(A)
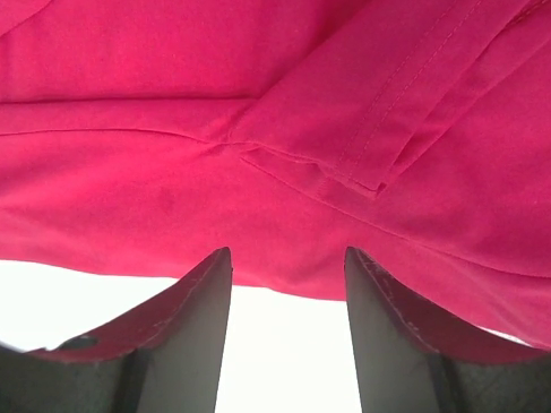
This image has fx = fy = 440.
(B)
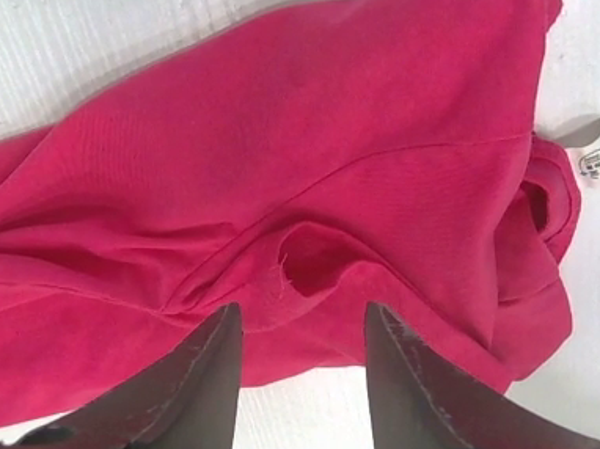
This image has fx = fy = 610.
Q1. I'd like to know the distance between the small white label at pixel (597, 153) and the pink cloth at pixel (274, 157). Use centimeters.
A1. Approximately 14.2 centimetres.

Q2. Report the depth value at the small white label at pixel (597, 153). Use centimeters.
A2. The camera is 26.6 centimetres from the small white label at pixel (597, 153).

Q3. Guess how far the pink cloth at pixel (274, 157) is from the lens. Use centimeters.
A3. Around 24.7 centimetres.

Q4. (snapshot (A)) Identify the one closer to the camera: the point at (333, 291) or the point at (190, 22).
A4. Should be the point at (190, 22).

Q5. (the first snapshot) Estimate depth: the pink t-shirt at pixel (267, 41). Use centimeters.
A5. The depth is 19.3 centimetres.

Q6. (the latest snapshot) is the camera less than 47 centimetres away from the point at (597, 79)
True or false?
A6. true

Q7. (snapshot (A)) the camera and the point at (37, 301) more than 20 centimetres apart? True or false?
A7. true

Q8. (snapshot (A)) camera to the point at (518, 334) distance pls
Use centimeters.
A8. It's roughly 20.5 centimetres from the lens.

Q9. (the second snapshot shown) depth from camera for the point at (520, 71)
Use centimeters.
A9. Its depth is about 21.7 centimetres.

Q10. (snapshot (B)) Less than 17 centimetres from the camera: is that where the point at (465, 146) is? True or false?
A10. false

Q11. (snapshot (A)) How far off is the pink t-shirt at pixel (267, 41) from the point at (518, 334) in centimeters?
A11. roughly 17.9 centimetres

